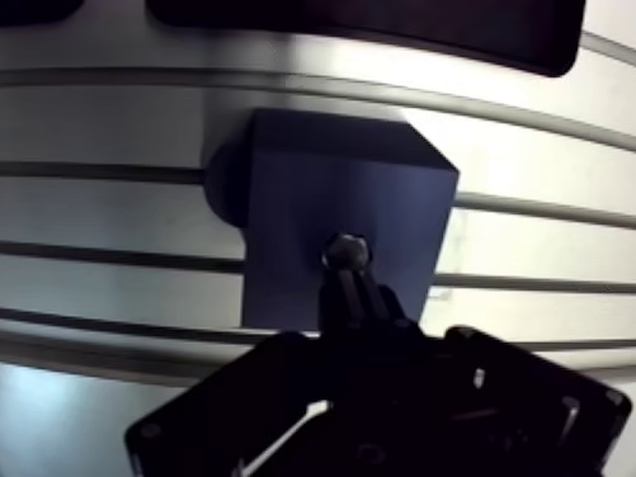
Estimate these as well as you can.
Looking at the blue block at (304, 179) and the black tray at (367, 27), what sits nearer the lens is the blue block.
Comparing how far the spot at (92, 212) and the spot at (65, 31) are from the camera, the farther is the spot at (92, 212).
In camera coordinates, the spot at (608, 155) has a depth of 24.7 centimetres.
